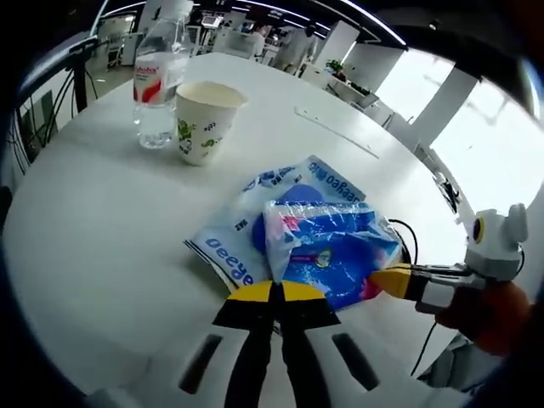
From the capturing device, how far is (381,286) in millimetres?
144

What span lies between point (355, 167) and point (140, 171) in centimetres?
37.6

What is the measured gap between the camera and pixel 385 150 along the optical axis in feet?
1.888

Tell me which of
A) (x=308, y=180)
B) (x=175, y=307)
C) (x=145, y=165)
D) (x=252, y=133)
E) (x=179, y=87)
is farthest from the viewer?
(x=252, y=133)

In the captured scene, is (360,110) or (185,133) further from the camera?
(360,110)

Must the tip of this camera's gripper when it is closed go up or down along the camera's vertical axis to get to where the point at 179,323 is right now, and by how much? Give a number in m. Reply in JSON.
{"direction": "down", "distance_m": 0.039}

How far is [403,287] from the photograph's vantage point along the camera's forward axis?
12.2 cm

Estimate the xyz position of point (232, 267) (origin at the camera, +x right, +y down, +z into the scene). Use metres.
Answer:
(-0.032, 0.047, 0.121)

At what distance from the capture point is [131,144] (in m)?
0.164

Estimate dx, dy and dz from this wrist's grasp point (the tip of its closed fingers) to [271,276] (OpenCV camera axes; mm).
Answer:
(-2, 6, 5)

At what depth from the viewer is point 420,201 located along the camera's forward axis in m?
0.455

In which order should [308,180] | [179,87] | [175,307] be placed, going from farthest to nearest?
1. [308,180]
2. [179,87]
3. [175,307]

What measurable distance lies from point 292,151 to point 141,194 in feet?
0.740

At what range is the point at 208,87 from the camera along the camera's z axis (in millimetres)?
161

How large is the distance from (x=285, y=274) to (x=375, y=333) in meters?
0.148

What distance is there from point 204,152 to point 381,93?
4.708 m

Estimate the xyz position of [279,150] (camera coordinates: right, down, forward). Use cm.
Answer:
(0.3, -8.0, 26.8)

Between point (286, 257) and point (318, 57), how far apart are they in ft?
19.895

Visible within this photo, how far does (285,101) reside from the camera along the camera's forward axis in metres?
0.430

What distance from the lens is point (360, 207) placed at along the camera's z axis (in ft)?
0.582

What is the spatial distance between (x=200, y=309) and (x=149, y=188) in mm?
126

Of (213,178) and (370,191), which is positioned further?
(370,191)

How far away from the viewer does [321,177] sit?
0.244 meters

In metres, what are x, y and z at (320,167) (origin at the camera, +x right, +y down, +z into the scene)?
(0.061, -0.051, 0.246)

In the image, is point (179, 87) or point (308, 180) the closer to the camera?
point (179, 87)

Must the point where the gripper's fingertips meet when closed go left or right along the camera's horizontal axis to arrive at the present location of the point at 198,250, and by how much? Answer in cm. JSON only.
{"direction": "left", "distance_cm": 5.3}

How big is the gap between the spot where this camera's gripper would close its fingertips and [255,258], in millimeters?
25
